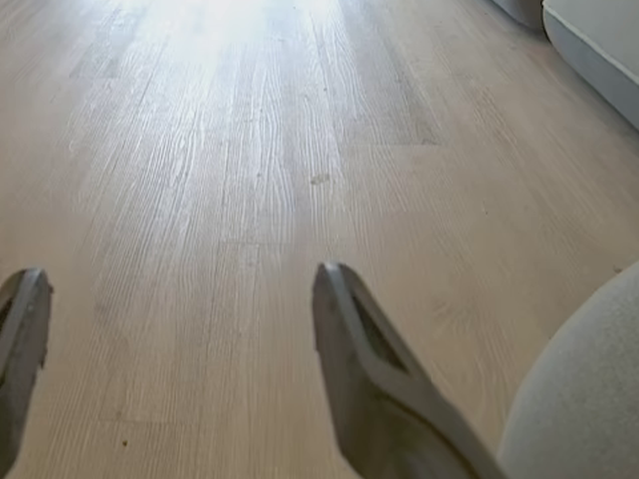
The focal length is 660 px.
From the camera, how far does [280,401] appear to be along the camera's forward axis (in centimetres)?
67.1

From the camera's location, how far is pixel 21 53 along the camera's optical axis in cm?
144.1

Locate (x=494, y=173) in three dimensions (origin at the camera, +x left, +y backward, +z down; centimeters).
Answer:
(-25.7, -106.9, -10.3)

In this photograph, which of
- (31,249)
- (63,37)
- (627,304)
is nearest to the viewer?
(627,304)

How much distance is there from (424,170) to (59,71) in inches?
32.17

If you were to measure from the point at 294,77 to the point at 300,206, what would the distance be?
49.0 cm

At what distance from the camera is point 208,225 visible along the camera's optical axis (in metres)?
0.907

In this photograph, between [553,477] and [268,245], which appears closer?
[553,477]

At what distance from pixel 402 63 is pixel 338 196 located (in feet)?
1.842

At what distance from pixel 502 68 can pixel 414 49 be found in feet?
0.635

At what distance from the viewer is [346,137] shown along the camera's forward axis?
114.0 centimetres

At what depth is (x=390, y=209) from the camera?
97.0 cm

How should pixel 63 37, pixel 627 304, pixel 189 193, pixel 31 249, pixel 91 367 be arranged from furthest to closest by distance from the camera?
pixel 63 37
pixel 189 193
pixel 31 249
pixel 91 367
pixel 627 304

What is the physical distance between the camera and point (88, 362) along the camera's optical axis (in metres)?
0.685

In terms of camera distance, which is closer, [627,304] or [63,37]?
[627,304]

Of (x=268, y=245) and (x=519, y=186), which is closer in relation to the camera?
(x=268, y=245)

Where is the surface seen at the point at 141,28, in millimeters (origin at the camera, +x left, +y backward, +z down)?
(451, -1614, -546)

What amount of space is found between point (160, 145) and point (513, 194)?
0.551 metres

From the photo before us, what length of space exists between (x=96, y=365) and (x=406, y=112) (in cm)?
77.3

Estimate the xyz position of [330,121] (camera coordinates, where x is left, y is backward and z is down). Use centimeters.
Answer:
(-1.9, -119.1, -21.0)

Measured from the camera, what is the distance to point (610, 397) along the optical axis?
315 millimetres

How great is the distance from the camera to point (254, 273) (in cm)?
83.0

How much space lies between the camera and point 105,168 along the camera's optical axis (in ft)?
3.354
